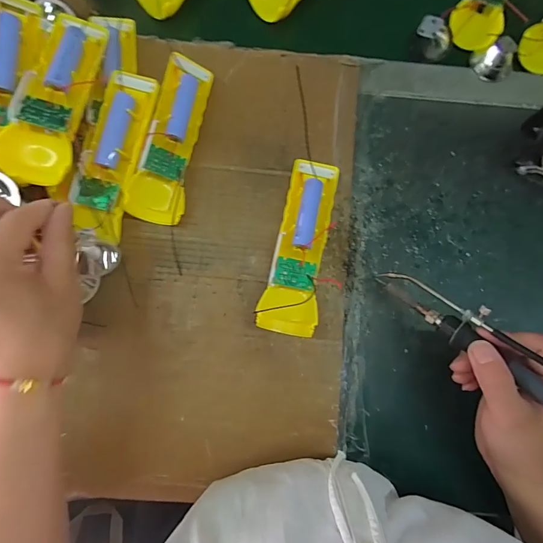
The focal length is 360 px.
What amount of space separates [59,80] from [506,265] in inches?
16.50

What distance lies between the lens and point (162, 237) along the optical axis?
34.1 centimetres

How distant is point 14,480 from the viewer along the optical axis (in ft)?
0.707

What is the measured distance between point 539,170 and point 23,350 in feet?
1.388

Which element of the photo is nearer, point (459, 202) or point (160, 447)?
point (160, 447)

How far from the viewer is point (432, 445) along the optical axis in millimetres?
328

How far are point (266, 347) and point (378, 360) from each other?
0.343ft

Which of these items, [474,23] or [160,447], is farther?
[474,23]

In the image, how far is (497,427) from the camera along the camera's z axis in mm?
252

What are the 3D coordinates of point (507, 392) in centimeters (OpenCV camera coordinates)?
(16.1, 8.3, 24.7)

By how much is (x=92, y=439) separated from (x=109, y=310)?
0.350ft

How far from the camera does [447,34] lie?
1.150 ft

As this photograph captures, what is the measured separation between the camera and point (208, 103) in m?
0.358

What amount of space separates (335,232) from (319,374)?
13.2 cm

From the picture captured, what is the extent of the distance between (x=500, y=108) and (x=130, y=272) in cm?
38.9

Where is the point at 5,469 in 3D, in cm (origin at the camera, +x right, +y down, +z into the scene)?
(-15.3, 11.4, 21.3)

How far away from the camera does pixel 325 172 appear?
341mm

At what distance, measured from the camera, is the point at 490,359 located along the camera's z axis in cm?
25.4

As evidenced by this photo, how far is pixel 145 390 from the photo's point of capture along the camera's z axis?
1.056 ft

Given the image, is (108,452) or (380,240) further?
(380,240)

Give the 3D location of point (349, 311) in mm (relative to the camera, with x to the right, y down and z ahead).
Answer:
(73, 38, 340)
